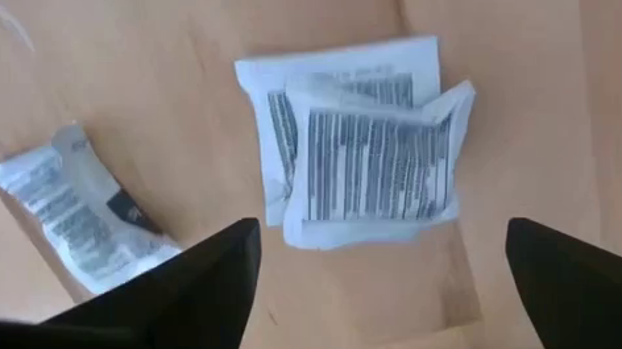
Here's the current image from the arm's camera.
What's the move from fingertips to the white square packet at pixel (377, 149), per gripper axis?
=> In gripper coordinates, the offset from the fingertips to the white square packet at pixel (377, 149) is 0.002 metres to the left, 0.016 metres up and 0.027 metres forward.
